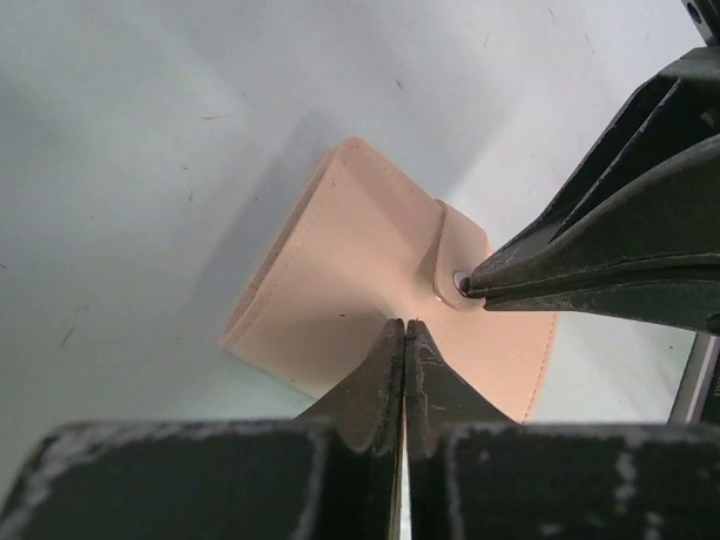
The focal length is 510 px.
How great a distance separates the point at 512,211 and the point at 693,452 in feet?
0.652

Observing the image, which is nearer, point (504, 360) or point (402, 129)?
point (504, 360)

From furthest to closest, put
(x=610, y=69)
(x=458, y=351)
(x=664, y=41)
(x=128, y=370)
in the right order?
(x=664, y=41) → (x=610, y=69) → (x=458, y=351) → (x=128, y=370)

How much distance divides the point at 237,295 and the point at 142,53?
0.247 ft

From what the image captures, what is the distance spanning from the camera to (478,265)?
16.1 cm

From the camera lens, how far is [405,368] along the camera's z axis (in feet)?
0.349

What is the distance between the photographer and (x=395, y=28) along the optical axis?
20.3cm

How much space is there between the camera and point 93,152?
141 millimetres

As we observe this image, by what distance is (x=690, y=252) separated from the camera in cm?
8.4

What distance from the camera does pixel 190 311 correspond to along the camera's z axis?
0.480ft

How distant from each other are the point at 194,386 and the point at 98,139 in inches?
2.83

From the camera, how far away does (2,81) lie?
134 mm

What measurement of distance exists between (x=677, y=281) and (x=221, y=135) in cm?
13.1

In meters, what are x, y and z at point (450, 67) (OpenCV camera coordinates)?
(0.039, -0.088, 0.215)

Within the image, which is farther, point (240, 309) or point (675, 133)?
point (240, 309)

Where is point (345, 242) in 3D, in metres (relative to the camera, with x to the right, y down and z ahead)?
(-0.004, -0.008, 0.147)

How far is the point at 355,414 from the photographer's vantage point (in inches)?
3.14

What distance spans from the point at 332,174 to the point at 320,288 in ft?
0.111

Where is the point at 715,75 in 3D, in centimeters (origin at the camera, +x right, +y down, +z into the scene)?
(6.7, -3.7, 8.8)

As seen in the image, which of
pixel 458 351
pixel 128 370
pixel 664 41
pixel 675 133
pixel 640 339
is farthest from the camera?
pixel 664 41

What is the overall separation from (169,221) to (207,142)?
0.027m

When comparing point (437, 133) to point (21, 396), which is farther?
point (437, 133)

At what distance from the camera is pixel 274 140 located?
0.168 meters
